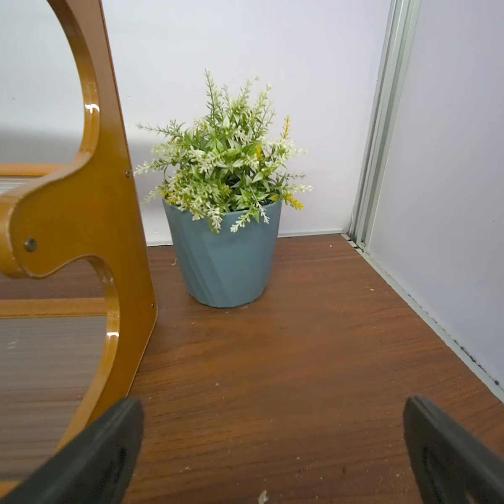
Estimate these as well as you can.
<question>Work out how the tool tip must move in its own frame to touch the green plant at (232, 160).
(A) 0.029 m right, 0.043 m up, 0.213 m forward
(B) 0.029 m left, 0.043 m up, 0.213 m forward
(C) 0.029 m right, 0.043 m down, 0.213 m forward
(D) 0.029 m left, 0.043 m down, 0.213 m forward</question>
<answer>B</answer>
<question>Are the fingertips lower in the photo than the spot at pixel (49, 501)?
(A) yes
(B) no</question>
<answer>B</answer>
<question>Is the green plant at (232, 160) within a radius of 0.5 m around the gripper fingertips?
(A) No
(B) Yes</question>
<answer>B</answer>
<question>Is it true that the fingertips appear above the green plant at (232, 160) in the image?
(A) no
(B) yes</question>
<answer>A</answer>
